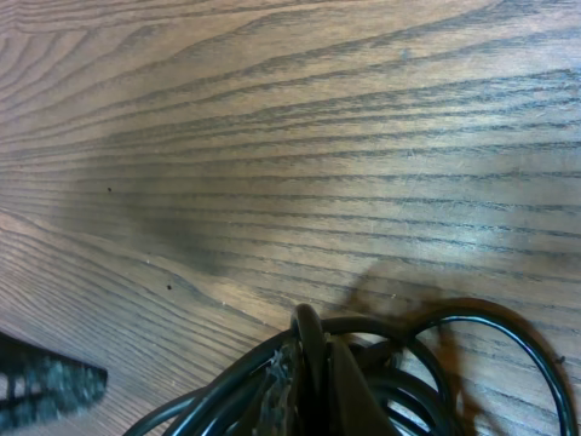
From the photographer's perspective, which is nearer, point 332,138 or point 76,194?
point 332,138

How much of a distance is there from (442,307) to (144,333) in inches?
6.33

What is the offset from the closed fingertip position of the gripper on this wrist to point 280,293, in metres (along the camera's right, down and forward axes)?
(-0.013, -0.002, 0.076)

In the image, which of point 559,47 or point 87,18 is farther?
point 87,18

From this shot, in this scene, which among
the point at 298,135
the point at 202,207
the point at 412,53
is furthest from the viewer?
the point at 202,207

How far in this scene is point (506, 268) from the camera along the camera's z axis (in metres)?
0.122

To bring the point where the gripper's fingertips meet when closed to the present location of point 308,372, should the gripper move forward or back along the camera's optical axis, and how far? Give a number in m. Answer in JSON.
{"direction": "back", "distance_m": 0.019}

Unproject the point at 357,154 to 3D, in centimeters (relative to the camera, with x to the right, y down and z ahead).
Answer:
(2.6, -2.4, 14.9)

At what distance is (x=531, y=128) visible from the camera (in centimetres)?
11.6

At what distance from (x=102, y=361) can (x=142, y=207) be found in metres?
0.099

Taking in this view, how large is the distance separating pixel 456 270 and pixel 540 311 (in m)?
0.028

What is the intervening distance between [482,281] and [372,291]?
40 millimetres

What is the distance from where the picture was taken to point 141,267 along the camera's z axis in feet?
0.721

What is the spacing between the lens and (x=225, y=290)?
188mm

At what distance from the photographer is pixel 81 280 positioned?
0.821ft

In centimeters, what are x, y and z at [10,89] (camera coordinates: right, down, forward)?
(-19.3, -9.0, 28.8)

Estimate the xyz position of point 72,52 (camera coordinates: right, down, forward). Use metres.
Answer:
(-0.131, -0.100, 0.247)

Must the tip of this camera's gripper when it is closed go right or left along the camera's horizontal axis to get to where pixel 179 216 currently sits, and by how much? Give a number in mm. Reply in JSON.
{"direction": "left", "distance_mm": 63}

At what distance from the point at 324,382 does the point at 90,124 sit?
0.224 metres

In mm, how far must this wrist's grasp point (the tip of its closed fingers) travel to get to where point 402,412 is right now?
67

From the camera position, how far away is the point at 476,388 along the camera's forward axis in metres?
0.128

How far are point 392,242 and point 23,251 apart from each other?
0.264 metres

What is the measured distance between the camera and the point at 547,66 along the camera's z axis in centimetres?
11.3

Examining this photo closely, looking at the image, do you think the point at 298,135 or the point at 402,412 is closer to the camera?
the point at 402,412

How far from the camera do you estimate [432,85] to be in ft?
0.435

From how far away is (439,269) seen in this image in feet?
0.438

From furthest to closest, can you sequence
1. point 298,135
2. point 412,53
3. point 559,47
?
1. point 298,135
2. point 412,53
3. point 559,47
